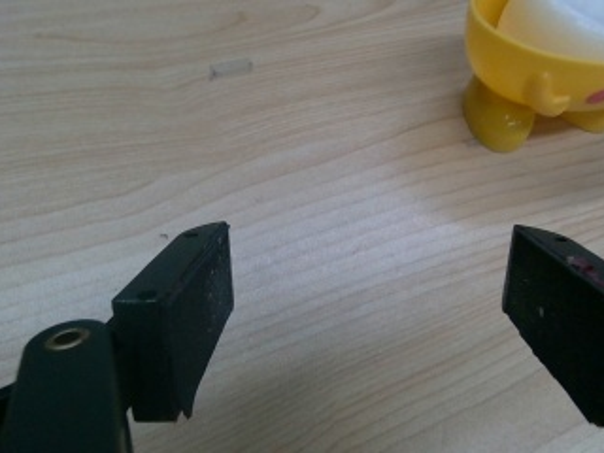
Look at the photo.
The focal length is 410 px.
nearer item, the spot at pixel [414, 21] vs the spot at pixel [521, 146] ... The spot at pixel [521, 146].
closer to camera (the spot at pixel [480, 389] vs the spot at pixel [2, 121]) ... The spot at pixel [480, 389].
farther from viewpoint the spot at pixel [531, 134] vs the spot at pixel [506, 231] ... The spot at pixel [531, 134].
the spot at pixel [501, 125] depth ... 185 millimetres.
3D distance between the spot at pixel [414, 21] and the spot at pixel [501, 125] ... 94 millimetres.
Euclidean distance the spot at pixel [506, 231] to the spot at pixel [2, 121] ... 212 millimetres.
